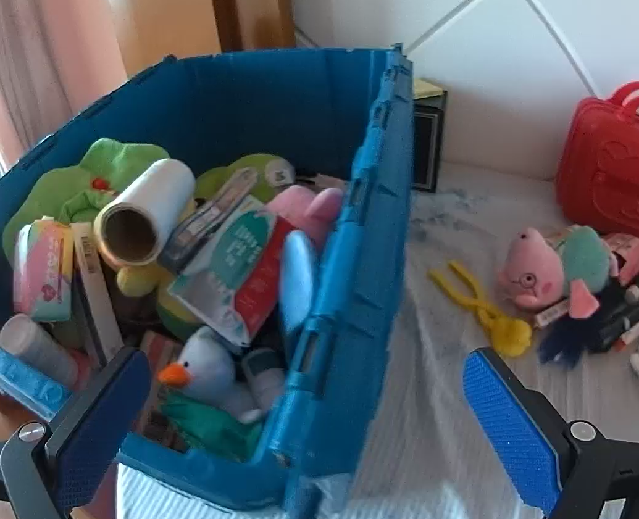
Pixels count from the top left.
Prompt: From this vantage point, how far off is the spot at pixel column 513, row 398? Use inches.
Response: 3 inches.

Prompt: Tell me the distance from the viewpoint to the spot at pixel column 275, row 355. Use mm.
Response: 277 millimetres, roughly.

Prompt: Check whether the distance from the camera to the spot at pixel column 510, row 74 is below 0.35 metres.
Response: No.

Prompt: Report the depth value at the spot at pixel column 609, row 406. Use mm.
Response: I'd say 356 millimetres.

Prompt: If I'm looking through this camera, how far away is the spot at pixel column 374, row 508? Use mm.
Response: I'd say 328 millimetres.

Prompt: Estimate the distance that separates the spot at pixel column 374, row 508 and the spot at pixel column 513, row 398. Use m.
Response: It's about 0.33 metres.

